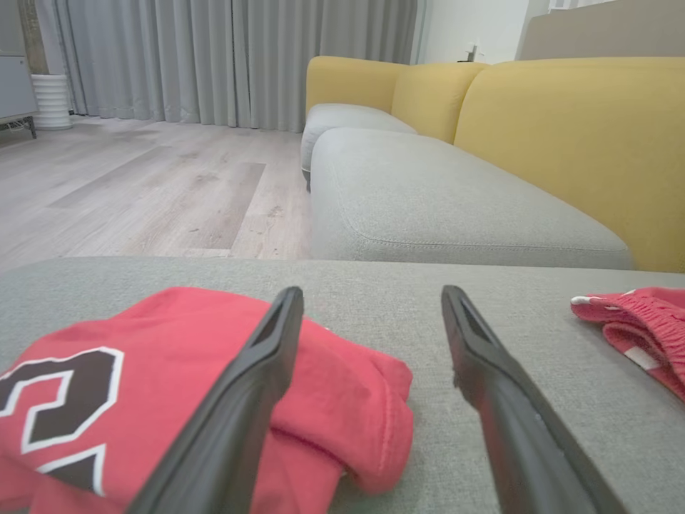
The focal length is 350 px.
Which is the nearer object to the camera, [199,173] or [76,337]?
[76,337]

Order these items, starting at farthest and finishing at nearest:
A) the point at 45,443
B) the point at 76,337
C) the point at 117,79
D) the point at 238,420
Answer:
the point at 117,79 → the point at 76,337 → the point at 45,443 → the point at 238,420

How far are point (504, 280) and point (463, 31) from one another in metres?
2.387

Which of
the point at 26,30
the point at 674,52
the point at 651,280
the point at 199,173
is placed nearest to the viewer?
the point at 651,280

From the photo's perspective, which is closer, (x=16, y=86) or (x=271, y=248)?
(x=271, y=248)

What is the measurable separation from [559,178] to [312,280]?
2.663ft

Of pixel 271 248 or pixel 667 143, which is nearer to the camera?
pixel 667 143

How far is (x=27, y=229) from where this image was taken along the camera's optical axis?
1.194 meters

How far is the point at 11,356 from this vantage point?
0.224m

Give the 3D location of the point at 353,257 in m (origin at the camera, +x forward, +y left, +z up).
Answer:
(0.534, -0.018, -0.001)

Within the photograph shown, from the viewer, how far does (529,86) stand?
1020 millimetres

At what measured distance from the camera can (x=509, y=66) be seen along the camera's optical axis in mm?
1212

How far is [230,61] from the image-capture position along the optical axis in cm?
316.7

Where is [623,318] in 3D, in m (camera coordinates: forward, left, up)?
(0.240, -0.212, -0.046)

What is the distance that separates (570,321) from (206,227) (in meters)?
1.247

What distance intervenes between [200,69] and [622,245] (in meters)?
3.511

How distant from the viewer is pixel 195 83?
10.574 ft

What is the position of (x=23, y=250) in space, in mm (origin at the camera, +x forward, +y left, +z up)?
(1075, 945, 20)

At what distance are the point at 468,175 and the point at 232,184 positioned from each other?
1307mm

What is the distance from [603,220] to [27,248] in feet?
5.092

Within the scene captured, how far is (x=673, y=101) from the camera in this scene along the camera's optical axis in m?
0.579

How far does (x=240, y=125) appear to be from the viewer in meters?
3.407

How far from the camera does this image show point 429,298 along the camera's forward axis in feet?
0.972
